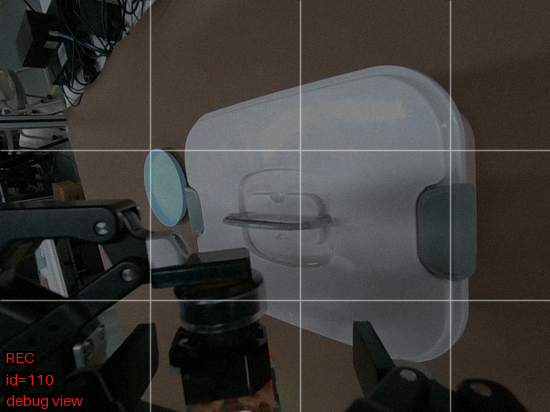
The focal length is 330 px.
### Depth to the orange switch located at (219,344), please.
20.4 cm

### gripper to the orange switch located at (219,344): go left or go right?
Left

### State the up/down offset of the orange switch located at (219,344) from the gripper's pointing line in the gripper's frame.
3.0 cm down

